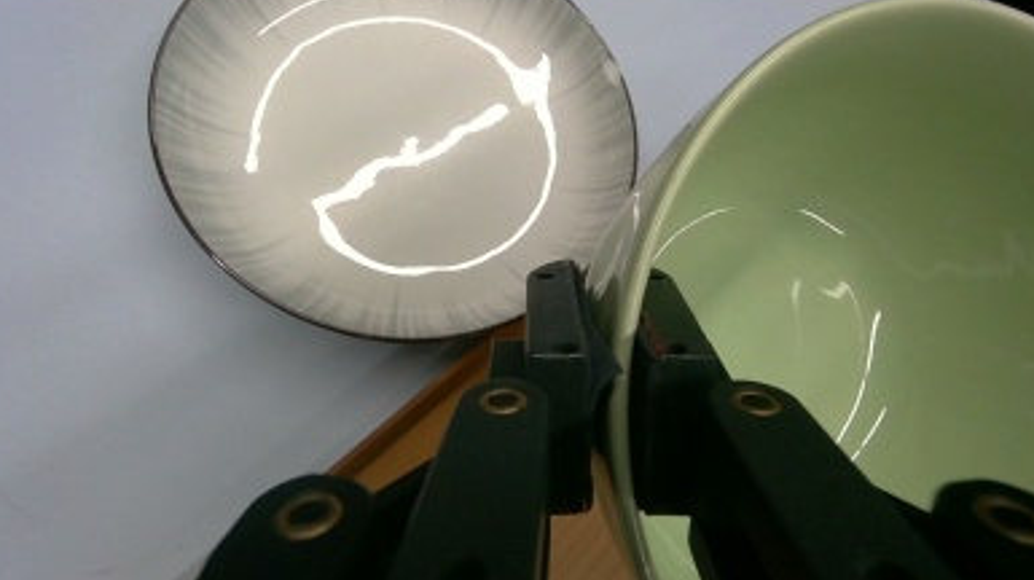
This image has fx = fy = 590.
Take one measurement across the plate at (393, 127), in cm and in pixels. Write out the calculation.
Real size ≈ 17.9 cm
Opposite edges: (154, 150), (635, 150)
Size in the image = 635 - 154 = 481 px
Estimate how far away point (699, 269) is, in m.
0.162
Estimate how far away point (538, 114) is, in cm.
26.3
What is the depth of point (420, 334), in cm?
20.1
